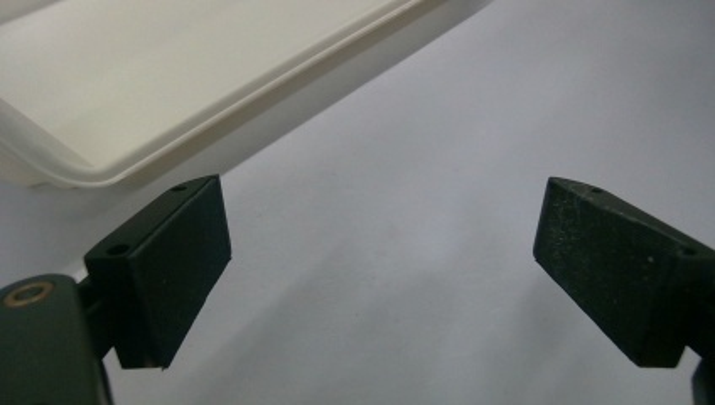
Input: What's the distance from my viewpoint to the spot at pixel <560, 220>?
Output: 8.0cm.
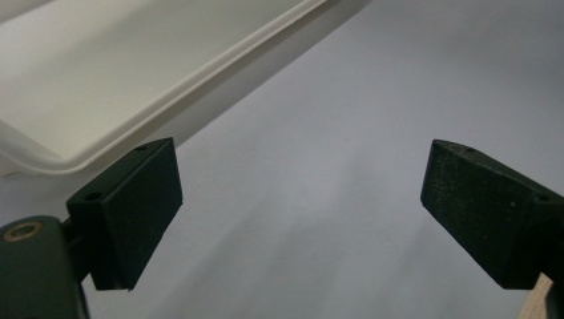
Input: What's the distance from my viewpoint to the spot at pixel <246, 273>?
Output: 12.2cm.
